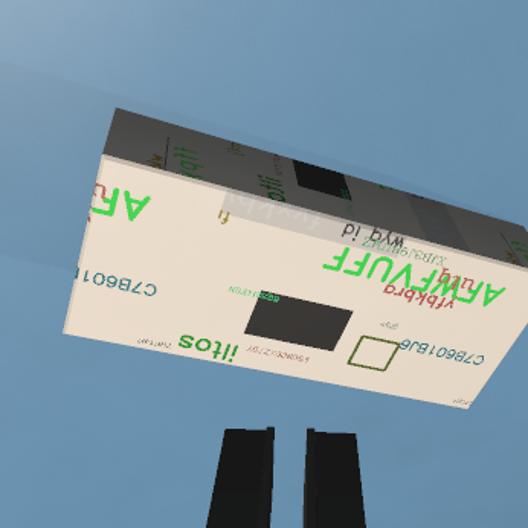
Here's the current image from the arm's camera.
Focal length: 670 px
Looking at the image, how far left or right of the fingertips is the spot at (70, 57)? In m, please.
left: 0.056 m

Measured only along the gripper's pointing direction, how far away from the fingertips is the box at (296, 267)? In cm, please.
approx. 6.9 cm

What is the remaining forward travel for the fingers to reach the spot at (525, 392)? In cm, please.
approx. 12.8 cm

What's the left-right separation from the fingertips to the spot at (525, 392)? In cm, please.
right: 8.8 cm

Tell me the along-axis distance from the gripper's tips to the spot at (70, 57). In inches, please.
approx. 3.1 in

